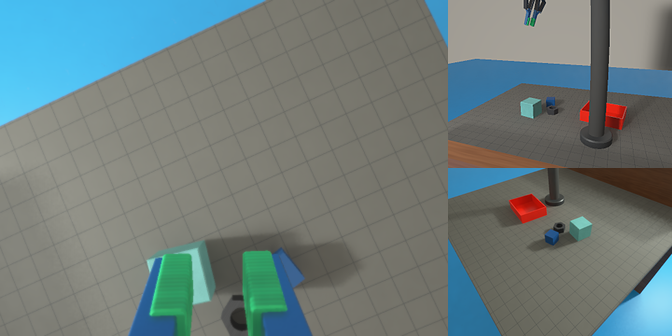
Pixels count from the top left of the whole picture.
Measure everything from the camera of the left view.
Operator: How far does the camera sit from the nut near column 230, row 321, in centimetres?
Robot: 41.3
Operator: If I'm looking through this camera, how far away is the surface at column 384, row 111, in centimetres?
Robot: 42.8
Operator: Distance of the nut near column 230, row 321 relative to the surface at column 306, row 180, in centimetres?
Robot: 17.2
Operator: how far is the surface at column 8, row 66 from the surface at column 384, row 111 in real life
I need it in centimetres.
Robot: 108.2
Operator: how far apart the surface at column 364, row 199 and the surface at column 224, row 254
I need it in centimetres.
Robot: 16.5
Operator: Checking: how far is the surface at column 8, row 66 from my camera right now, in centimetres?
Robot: 112.4
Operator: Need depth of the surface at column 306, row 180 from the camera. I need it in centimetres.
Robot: 43.2
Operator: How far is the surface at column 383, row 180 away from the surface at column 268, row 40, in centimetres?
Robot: 19.9
